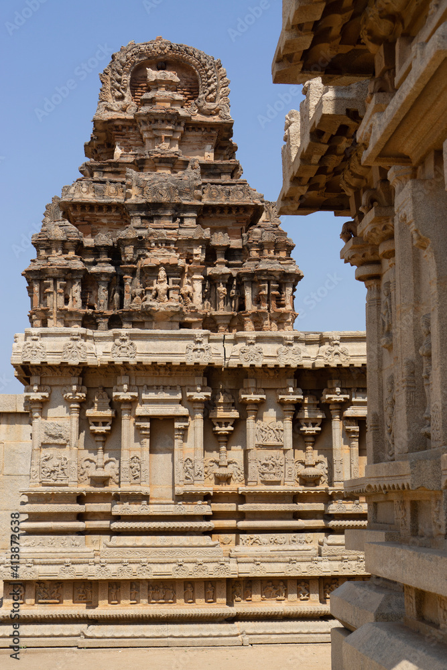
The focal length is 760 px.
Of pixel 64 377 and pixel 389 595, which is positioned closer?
pixel 389 595

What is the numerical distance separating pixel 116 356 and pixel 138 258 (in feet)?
23.9

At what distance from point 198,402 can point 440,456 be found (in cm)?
1134

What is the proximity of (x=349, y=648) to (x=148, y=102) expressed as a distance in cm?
2368

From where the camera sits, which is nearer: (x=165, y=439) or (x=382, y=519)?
(x=382, y=519)

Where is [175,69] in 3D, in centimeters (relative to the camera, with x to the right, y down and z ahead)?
(-190, -1048, 2997)

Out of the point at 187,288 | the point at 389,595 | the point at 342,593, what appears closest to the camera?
the point at 389,595

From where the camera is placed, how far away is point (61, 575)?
15.5m

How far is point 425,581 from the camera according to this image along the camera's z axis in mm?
5297

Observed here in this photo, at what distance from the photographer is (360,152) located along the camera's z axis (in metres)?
8.55

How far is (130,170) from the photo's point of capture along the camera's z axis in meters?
24.5

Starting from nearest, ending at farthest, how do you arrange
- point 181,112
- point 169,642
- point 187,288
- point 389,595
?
1. point 389,595
2. point 169,642
3. point 187,288
4. point 181,112

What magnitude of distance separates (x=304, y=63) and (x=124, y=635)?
1160 cm

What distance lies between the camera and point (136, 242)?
2338cm

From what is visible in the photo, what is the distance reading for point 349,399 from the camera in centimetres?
1702

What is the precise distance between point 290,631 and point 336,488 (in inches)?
122

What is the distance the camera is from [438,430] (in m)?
5.67

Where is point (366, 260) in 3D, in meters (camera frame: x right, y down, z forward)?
(1.61, -0.84, 8.56)

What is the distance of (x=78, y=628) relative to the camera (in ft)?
50.2

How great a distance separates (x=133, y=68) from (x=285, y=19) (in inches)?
944

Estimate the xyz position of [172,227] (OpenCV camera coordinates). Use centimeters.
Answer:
(-156, -329, 2328)

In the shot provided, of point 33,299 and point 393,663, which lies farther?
point 33,299

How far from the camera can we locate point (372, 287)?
8.49 m
